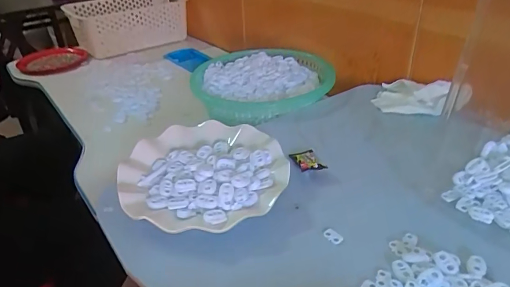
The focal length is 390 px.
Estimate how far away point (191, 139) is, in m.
0.422
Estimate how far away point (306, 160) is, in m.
0.462
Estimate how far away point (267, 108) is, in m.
0.633
